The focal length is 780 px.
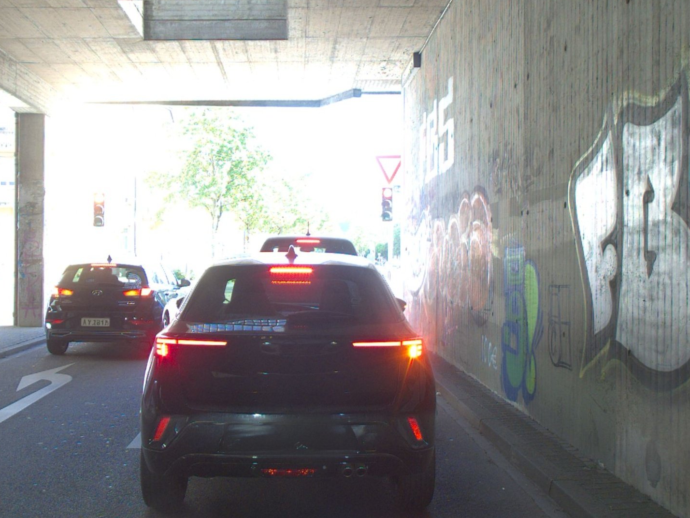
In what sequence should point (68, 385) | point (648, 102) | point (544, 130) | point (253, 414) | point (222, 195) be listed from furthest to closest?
point (222, 195) > point (68, 385) > point (544, 130) > point (648, 102) > point (253, 414)

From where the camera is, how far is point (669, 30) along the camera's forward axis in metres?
4.71

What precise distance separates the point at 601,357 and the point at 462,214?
487 centimetres

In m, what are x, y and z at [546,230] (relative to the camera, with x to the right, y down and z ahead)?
(1.78, -0.24, 6.94)

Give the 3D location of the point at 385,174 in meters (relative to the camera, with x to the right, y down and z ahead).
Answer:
(1.03, -2.03, 19.72)

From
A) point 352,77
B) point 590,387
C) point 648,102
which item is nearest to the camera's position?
point 648,102

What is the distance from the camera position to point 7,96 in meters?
13.6

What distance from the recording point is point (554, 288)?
6714 millimetres

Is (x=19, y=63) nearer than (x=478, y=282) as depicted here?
No

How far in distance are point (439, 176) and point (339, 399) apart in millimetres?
8247

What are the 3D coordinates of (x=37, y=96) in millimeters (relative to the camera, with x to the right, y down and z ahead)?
(-5830, -2945, 14659)

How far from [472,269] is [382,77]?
6733 millimetres

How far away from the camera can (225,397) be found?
4.36m

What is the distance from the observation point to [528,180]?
24.5 feet

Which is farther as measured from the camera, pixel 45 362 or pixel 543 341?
pixel 45 362

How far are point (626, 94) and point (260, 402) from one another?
318 centimetres

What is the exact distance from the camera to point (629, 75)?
524cm

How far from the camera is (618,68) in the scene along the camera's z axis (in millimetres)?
5415

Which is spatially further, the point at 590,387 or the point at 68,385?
the point at 68,385

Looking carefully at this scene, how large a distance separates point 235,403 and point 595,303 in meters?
2.96

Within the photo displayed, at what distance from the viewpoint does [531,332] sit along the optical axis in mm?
7345

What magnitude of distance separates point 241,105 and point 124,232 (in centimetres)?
4278

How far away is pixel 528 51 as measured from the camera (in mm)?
7425
